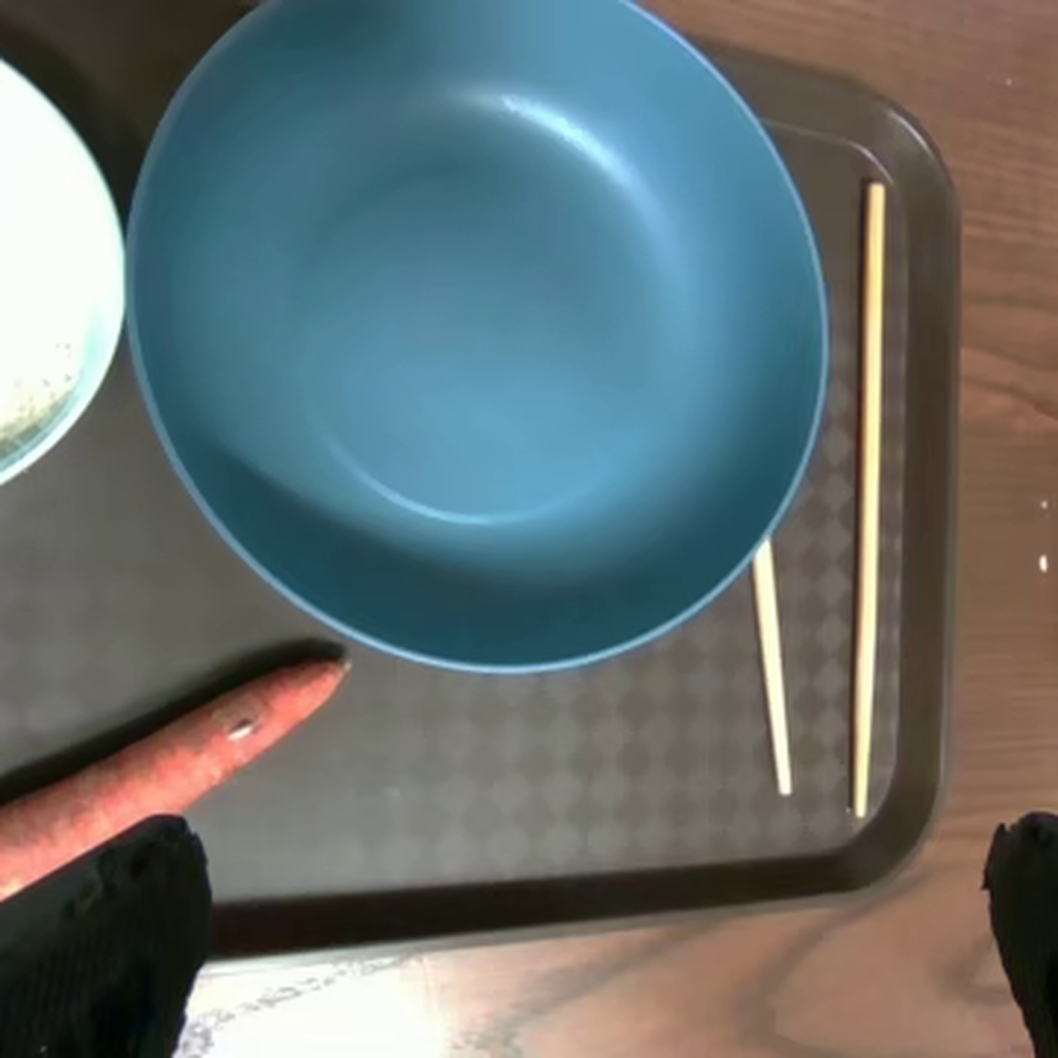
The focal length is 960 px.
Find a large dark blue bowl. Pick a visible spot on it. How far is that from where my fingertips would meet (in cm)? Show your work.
Where the fingertips would meet: pixel (585, 869), depth ≈ 9.5 cm
Large dark blue bowl: pixel (480, 318), depth ≈ 30.8 cm
Ahead = object depth − fingertip depth = 30.8 − 9.5 = 21.3 cm
Right of the fingertips ≈ -3.6 cm
Down from the fingertips ≈ -10.2 cm
Total distance = √(ahead² + right² + down²) = √(21.3² + (-3.6)² + (-10.2)²) = 23.9 cm
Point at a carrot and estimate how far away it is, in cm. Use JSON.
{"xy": [10, 847], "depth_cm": 23.6}
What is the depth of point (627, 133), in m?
0.309
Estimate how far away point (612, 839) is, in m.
0.323
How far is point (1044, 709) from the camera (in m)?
0.396
